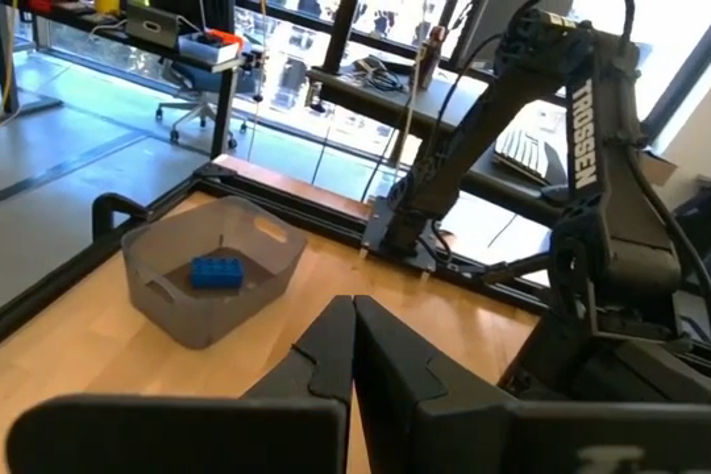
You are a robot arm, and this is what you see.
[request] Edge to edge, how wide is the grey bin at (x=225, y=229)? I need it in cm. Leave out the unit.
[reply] 22.9
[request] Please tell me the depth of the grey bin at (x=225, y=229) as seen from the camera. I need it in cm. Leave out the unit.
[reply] 63.8
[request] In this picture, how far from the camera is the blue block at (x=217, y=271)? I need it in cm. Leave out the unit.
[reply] 55.9
